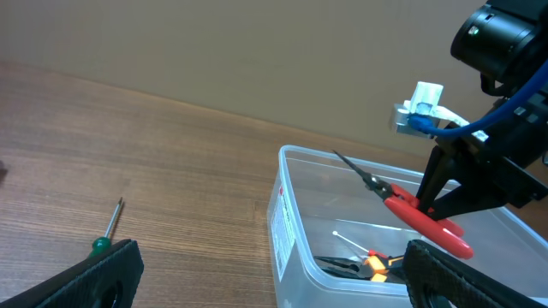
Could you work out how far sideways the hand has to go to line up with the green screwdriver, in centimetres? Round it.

The side offset from the fingertips to the green screwdriver works out to 16 cm left.

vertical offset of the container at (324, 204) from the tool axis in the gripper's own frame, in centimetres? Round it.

For the arm to point straight at the container at (324, 204), its up/down shift in gripper coordinates is 16 cm down.

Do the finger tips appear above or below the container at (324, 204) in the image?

In the image, the finger tips are below the container at (324, 204).

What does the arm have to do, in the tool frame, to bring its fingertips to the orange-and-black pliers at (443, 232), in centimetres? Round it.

The hand-frame displacement from the fingertips to the orange-and-black pliers at (443, 232) is 15 cm right, 10 cm down and 12 cm forward.

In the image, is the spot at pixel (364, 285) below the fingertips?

Yes.

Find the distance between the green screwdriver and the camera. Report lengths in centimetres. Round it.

The camera's distance to the green screwdriver comes out to 25 cm.

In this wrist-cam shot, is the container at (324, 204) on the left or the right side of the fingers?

Compared with the jaws, the container is off to the right.

